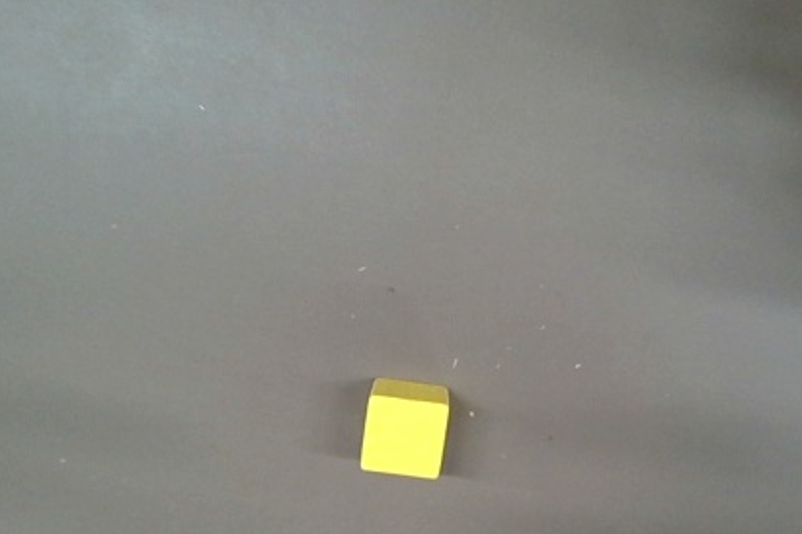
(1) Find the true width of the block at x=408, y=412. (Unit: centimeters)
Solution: 5.1 cm
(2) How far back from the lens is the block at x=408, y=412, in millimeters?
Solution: 466 mm
